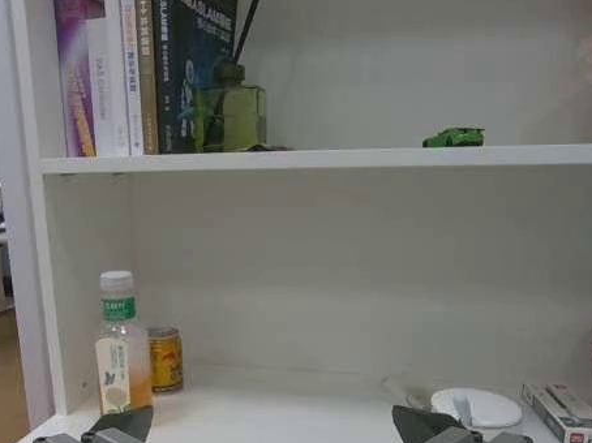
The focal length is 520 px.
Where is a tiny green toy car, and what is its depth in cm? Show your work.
Pixel: (453, 137)
Edges: (425, 138), (484, 136)
Apparent size = sqrt((484 - 425)^2 + (138 - 136)^2) = 59 px
Real size ≈ 6.9 cm
Depth = focal length * real size / apparent size = 520 * 6.9 / 59 = 60.8 cm
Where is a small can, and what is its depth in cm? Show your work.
Pixel: (164, 358)
Edges: (164, 328), (169, 391)
Apparent size = sqrt((169 - 164)^2 + (391 - 328)^2) = 63 px
Real size ≈ 9.6 cm
Depth = focal length * real size / apparent size = 520 * 9.6 / 63 = 79.2 cm
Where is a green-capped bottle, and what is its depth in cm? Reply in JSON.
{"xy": [121, 356], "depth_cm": 63.6}
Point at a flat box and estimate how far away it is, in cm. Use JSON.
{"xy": [567, 414], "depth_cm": 63.8}
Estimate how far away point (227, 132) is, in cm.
68.4
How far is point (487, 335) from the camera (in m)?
0.779
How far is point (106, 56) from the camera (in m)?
0.640
